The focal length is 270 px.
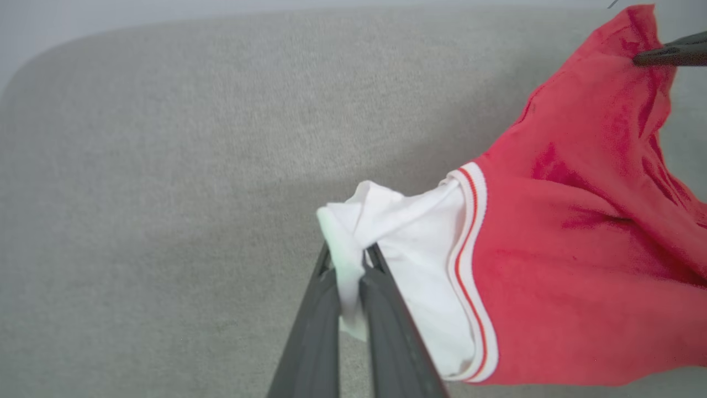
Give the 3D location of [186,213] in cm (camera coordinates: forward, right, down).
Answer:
(23.1, -14.3, 2.0)

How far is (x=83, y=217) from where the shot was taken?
23.3 centimetres

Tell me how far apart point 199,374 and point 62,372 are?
11.2 cm

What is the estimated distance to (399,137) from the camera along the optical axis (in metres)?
0.263

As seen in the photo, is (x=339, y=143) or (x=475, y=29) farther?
(x=475, y=29)

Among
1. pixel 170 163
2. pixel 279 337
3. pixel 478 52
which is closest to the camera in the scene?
pixel 279 337

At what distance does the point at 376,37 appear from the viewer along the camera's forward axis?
31.5cm

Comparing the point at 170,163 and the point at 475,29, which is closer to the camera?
the point at 170,163

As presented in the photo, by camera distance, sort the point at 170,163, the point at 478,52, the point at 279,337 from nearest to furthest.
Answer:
the point at 279,337
the point at 170,163
the point at 478,52

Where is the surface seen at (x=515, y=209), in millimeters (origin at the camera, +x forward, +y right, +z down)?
(214, 127, 15)

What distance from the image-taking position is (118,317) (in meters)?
0.205

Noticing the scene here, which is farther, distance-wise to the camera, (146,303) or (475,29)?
(475,29)

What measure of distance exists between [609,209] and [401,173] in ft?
0.619

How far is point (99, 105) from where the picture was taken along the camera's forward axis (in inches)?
10.80

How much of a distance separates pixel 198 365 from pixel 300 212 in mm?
136

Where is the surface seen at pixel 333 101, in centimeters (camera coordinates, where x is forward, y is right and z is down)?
(27.4, -2.1, -8.9)

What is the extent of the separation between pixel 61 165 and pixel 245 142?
18.6cm

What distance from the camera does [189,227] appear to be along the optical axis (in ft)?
0.746

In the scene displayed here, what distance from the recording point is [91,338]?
200mm

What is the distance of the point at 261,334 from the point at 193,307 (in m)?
0.058

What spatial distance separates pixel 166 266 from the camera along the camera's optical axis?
0.217 m

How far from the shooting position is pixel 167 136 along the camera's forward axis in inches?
10.12

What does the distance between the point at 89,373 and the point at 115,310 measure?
1.91 inches
